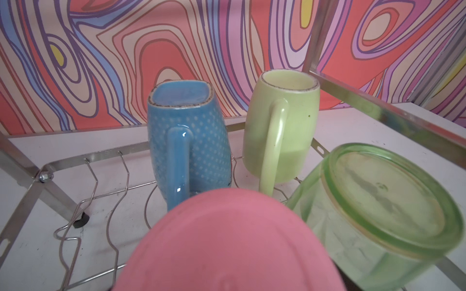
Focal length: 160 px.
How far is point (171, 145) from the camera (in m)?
0.114
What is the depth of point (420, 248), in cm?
7.0
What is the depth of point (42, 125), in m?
0.352
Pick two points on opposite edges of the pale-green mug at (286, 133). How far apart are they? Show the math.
Real size ≈ 7.0 cm
Endpoints: (245, 126), (312, 138)
Apparent size = sqrt((312 - 245)^2 + (138 - 126)^2) = 68 px
